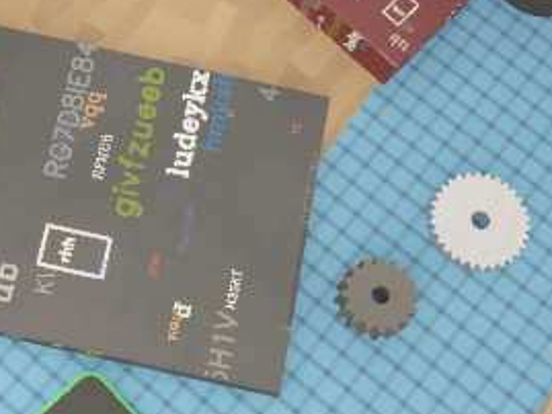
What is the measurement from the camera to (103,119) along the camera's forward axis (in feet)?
1.993

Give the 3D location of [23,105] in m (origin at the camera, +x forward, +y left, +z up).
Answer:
(0.602, 0.139, 0.056)

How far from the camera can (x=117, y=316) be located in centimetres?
57.6

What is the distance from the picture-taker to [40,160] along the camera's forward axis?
594mm

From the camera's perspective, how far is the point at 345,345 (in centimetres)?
60.8

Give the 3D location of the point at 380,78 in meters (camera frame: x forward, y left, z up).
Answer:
(0.654, -0.060, 0.074)

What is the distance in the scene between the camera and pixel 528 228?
2.086 feet

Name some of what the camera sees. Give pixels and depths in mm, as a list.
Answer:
- gear (475, 240): 628 mm

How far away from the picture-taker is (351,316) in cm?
59.9

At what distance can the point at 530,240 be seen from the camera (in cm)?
64.4

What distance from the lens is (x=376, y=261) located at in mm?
605
